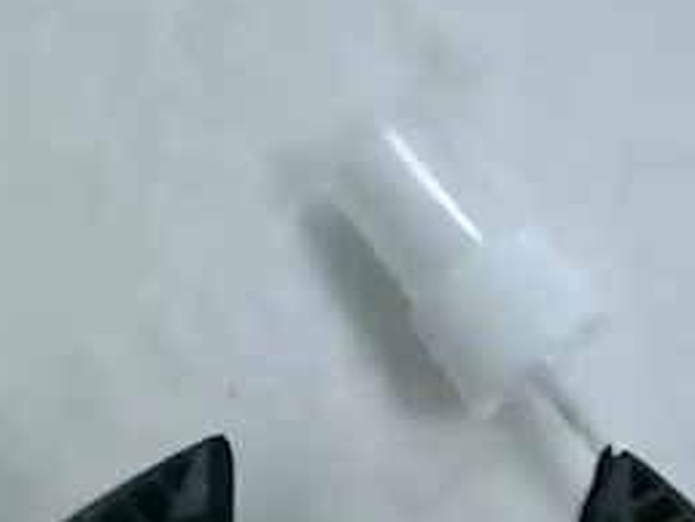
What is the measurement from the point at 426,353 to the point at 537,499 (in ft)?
0.090

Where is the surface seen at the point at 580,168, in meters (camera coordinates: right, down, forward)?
(0.037, -0.015, 0.195)

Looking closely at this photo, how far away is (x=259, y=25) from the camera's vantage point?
20.4 centimetres

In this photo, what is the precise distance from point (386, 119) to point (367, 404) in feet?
0.154

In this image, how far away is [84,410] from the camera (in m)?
0.182

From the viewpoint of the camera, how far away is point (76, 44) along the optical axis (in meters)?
0.202

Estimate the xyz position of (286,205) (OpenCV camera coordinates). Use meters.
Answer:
(-0.010, -0.009, 0.192)

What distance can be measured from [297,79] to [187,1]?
0.023m

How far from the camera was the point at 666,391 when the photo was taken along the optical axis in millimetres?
183

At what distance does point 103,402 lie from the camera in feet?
0.598

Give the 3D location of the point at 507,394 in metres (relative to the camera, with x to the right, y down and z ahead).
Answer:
(0.023, 0.019, 0.172)

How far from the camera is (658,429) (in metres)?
0.181

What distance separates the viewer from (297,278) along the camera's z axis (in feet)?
0.618

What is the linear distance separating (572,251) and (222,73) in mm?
63

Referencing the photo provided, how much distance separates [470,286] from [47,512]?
2.78 inches

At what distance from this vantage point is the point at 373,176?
0.188 m

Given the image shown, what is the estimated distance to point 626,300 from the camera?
7.40 inches

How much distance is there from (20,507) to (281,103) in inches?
2.99
